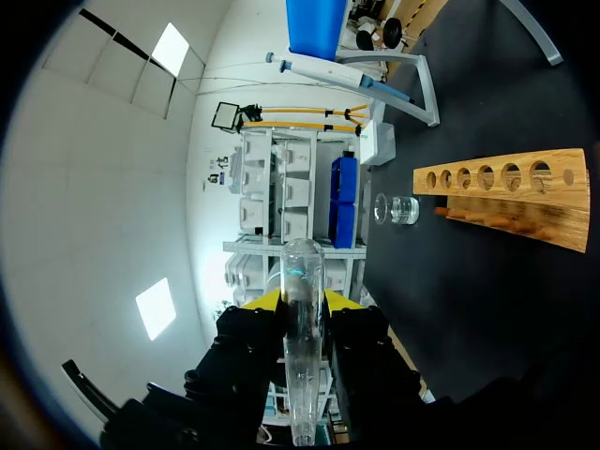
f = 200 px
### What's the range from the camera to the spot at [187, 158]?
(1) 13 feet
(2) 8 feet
2

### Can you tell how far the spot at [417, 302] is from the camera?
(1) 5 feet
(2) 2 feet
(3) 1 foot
3

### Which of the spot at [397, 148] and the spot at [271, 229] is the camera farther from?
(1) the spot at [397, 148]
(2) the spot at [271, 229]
2

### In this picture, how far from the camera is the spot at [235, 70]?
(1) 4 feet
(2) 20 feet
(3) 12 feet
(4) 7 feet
4

